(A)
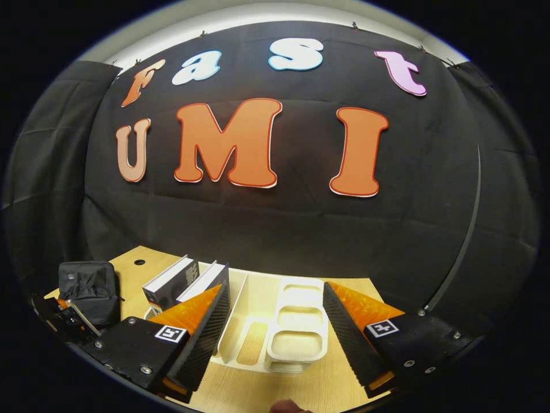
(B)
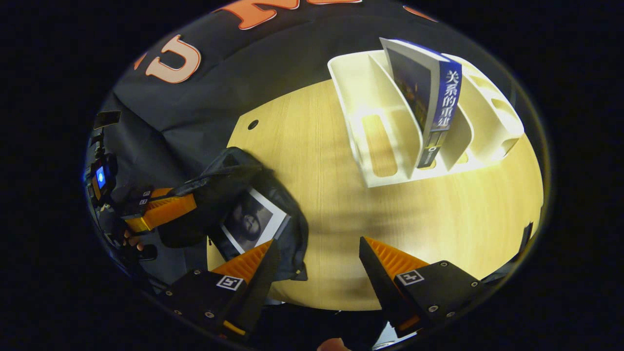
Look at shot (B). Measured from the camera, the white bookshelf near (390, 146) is 11.4 inches away.
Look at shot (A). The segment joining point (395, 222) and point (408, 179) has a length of 6.8 inches.
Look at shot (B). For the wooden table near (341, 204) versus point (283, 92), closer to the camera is the wooden table near (341, 204).
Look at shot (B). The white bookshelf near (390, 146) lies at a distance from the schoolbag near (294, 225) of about 10.3 inches.
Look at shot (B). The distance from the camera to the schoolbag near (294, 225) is 11.2 inches.
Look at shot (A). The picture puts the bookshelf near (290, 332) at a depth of 9.8 inches.
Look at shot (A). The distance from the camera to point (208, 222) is 24.9 inches.
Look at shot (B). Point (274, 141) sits 17.9 inches from the camera.
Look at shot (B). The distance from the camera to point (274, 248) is 5.4 inches.
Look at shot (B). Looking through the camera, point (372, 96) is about 11.5 inches away.
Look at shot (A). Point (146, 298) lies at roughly 16.4 inches from the camera.
